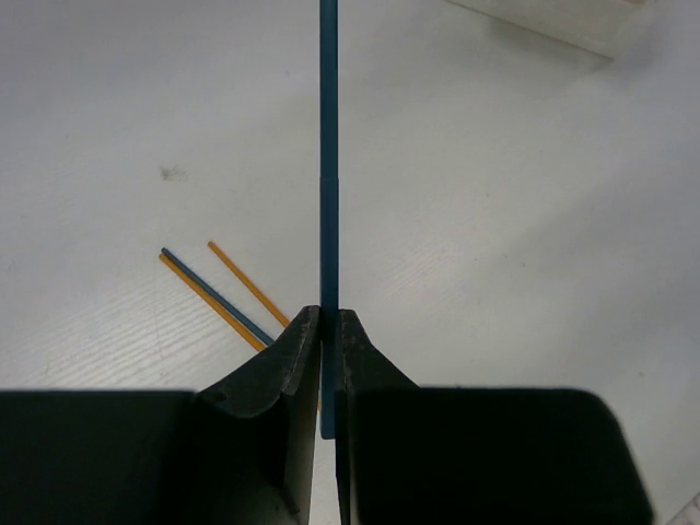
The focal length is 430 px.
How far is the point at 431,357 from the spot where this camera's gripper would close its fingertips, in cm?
20.4

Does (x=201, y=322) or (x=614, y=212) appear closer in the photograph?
(x=201, y=322)

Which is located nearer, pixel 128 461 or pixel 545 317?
pixel 128 461

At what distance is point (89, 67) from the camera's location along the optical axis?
0.36m

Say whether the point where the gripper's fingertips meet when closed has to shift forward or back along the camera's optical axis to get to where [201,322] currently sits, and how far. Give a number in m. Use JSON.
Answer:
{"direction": "forward", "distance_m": 0.169}

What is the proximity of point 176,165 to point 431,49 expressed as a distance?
267mm

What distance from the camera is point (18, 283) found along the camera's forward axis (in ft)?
1.01

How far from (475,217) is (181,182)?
249 millimetres

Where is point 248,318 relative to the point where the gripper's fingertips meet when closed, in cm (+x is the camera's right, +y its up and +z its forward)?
(-6.8, -2.1, 17.4)

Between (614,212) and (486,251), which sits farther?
(614,212)

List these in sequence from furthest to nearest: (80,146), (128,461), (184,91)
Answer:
1. (184,91)
2. (80,146)
3. (128,461)

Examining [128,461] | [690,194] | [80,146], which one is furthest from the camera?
[690,194]

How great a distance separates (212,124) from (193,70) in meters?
0.06

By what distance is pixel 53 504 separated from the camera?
0.03m

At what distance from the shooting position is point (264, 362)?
3.76 inches

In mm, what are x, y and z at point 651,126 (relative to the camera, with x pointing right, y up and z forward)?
(307, 143, 424)

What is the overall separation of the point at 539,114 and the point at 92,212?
40.8 centimetres

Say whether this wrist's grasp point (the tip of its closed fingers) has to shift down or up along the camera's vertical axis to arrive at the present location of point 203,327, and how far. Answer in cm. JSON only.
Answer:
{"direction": "down", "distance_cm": 2.7}

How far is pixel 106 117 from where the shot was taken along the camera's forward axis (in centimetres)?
35.4

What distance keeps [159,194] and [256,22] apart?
0.633 ft

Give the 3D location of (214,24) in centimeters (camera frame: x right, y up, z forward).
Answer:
(-12.1, 22.7, 39.2)

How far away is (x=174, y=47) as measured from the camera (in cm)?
38.0

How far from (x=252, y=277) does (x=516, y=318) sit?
217 mm

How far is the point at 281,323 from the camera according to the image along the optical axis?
0.32 meters

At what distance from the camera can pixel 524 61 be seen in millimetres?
427

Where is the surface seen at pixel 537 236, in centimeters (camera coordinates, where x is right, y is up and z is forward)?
(16.8, 2.8, 37.3)

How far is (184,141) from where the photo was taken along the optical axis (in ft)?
1.17
